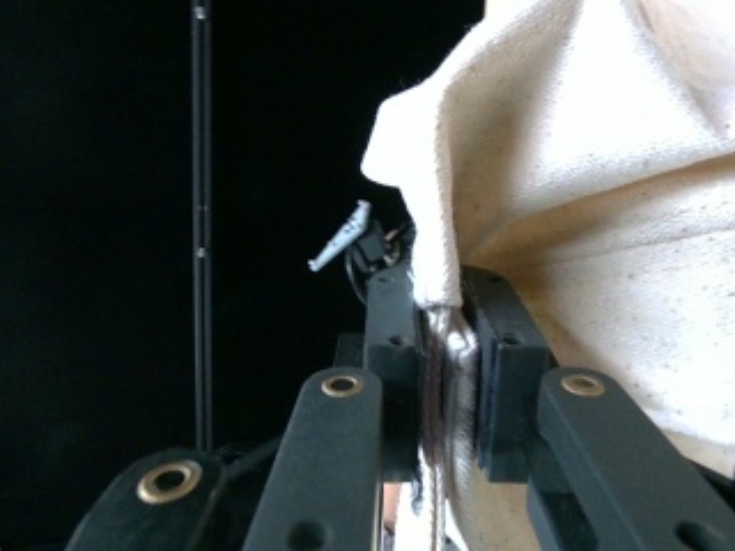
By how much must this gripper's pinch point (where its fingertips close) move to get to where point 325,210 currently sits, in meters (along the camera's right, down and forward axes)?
(-0.122, -0.175, 1.185)

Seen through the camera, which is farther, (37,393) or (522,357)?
(37,393)

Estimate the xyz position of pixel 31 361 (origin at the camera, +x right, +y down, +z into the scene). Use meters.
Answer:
(-0.788, 0.202, 1.206)

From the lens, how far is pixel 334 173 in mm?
1282

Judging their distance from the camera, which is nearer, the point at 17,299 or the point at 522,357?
the point at 522,357

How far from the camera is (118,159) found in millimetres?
1157

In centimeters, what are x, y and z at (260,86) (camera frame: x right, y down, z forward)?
(-25.1, -44.9, 119.3)

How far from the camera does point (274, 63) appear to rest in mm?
1190

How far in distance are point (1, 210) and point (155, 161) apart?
34.0 centimetres

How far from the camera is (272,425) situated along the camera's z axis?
1.398 metres

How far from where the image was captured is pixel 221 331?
4.250ft

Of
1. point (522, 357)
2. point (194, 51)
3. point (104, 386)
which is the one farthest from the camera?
point (104, 386)

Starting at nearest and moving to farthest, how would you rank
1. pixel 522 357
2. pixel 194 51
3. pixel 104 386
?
pixel 522 357, pixel 194 51, pixel 104 386

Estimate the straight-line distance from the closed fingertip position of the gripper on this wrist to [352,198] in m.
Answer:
1.215

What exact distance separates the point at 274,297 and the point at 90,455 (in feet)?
1.974

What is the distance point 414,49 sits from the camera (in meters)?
1.257

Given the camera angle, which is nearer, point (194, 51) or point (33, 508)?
point (194, 51)

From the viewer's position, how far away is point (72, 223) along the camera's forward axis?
116.6 cm

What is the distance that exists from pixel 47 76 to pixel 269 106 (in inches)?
18.35

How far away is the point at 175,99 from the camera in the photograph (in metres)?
1.153

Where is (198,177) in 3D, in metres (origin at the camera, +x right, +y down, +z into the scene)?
(-0.395, -0.230, 1.194)

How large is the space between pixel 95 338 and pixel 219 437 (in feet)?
1.324

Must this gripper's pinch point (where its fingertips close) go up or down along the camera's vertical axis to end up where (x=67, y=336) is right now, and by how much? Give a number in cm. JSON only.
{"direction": "down", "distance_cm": 13.8}

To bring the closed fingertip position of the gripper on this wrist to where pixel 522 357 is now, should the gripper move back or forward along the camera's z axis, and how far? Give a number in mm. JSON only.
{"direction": "back", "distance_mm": 37}

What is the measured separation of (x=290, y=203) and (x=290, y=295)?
0.240 m

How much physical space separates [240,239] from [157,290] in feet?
0.758

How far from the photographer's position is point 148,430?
4.272 ft
